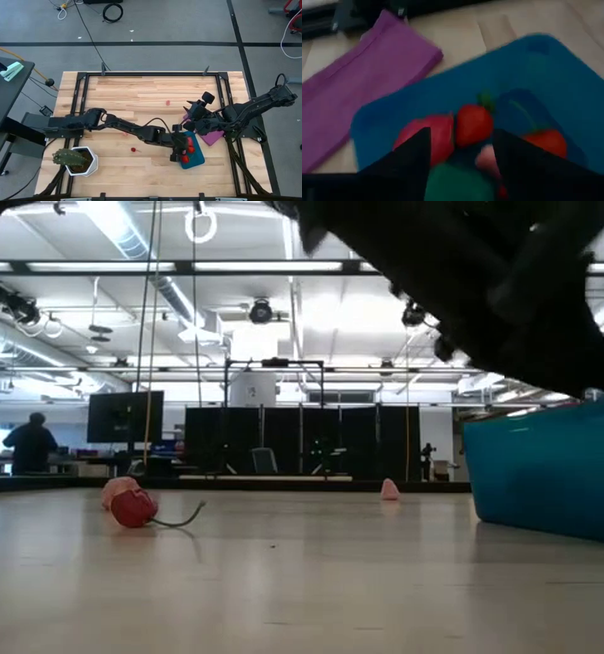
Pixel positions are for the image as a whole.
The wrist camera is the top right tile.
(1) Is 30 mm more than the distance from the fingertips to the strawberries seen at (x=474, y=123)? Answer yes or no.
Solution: no
